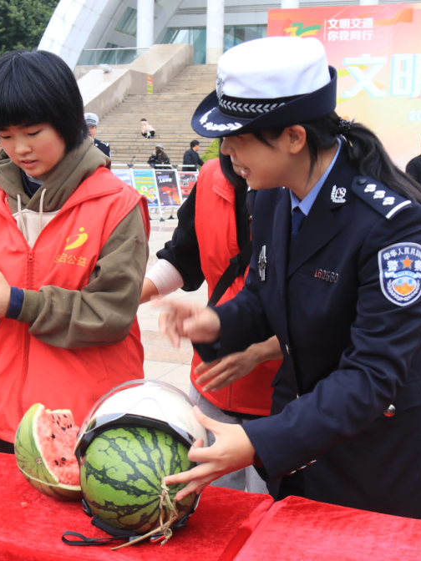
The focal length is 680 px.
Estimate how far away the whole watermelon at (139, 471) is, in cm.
144.7
